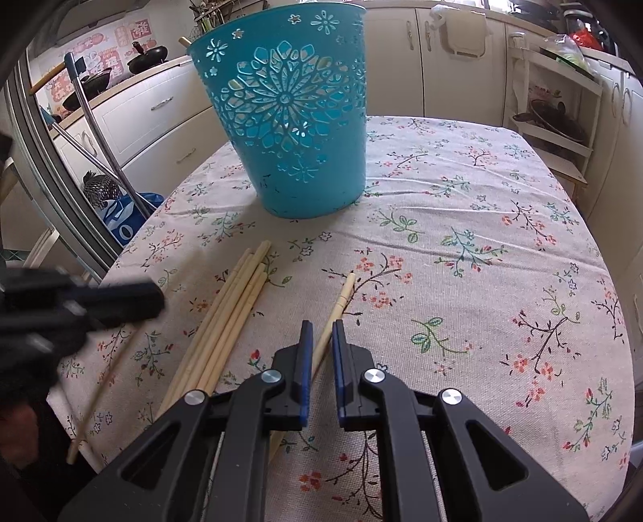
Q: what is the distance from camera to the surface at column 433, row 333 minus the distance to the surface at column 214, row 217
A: -108 mm
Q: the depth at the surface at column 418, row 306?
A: 130 mm
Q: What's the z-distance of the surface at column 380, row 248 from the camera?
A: 163 mm
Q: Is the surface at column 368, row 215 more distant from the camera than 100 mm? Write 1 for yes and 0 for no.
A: 1
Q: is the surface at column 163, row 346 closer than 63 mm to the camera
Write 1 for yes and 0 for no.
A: 0
